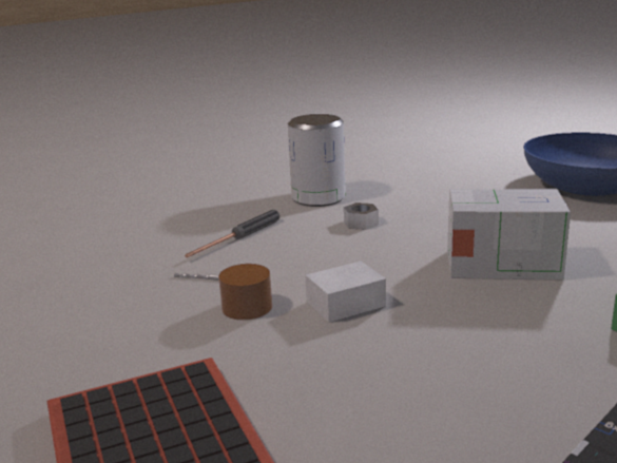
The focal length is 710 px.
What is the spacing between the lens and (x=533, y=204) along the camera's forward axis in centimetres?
71.1

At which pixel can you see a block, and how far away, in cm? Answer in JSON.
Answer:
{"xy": [345, 291], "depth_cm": 65.2}

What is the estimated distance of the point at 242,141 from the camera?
127.5cm

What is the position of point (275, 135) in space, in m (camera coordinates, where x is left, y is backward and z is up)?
(0.060, -1.307, 0.176)

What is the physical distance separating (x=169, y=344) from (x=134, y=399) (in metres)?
0.107

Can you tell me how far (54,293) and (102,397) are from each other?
0.239 metres

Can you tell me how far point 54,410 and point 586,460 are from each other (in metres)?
0.370

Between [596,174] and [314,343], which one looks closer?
[314,343]

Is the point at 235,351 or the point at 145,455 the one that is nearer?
the point at 145,455

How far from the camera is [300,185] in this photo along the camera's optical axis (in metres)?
0.938

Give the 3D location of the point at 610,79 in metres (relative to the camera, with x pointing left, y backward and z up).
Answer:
(-0.709, -1.665, 0.357)

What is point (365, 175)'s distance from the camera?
106.1 cm

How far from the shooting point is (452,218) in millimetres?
704

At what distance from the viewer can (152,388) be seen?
539mm

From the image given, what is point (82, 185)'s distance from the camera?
1.077 metres

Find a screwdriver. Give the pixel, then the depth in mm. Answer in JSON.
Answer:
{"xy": [244, 229], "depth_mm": 849}

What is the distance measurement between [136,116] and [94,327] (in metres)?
0.918

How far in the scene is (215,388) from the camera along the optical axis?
53.6 cm

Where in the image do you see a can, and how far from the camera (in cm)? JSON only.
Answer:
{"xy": [316, 159], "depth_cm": 91.6}

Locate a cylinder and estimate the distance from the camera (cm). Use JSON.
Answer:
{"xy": [246, 291], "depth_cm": 65.5}

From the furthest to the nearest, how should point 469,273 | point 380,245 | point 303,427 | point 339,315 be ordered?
point 380,245
point 469,273
point 339,315
point 303,427
